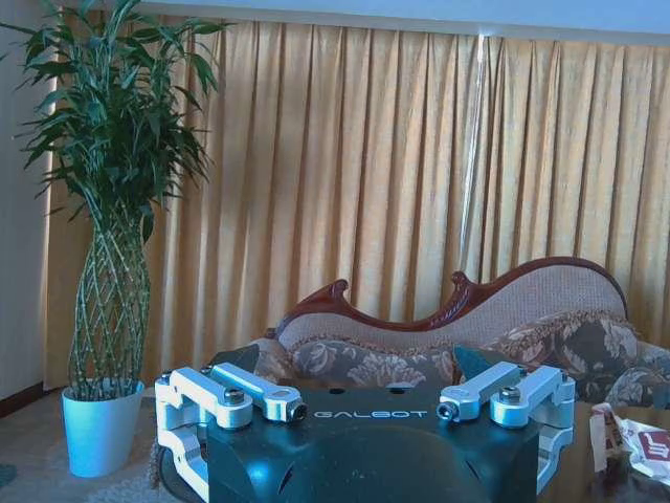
Camera-to-spot at column 511, row 256 range in metres? Leave out the unit. Answer: 2.52
What depth does the camera see the spot at column 343, row 357 at in metres? Leave out the unit. Answer: 1.68
Distance of the spot at column 494, row 162 from the lens in metres? Leave out the unit. Answer: 2.47
